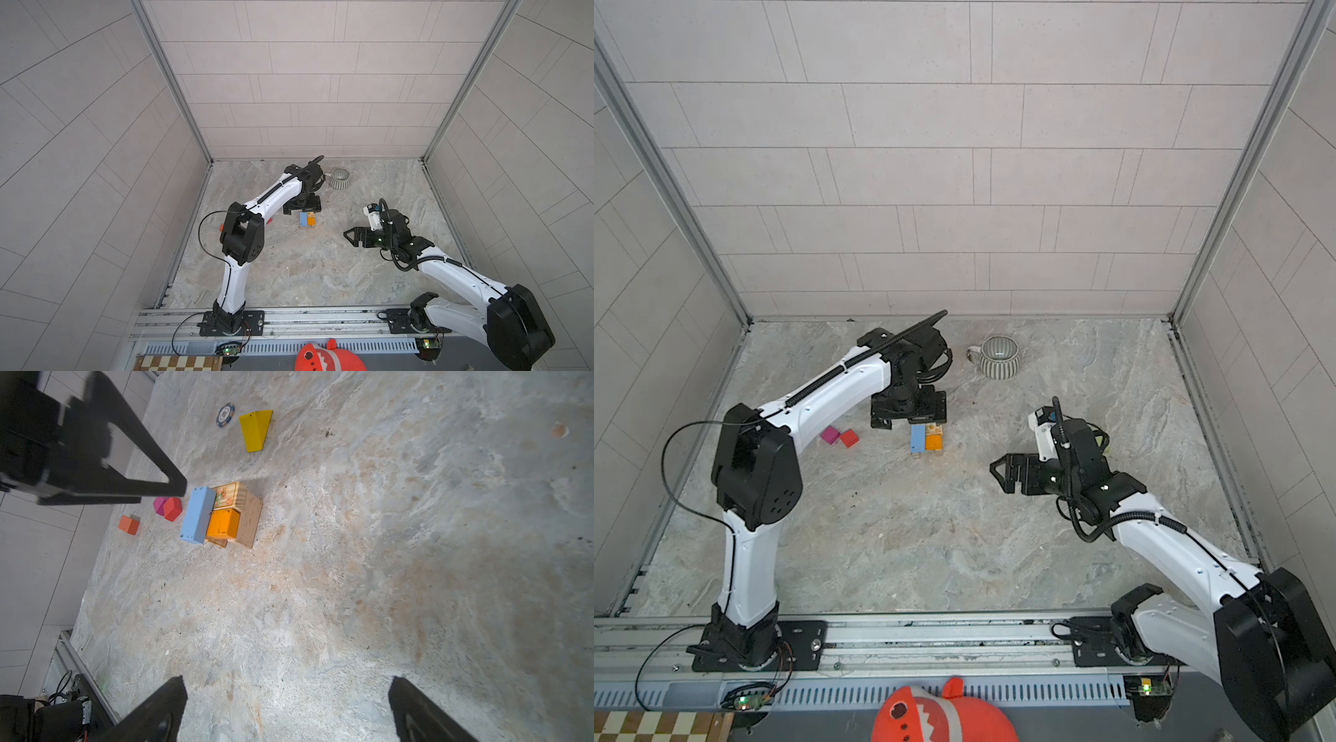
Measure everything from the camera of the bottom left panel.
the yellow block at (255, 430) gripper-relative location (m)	0.04 left, then 0.12 up, then 0.27 forward
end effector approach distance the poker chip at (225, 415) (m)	0.37
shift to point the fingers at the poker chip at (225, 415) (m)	0.10 left, then 0.15 up
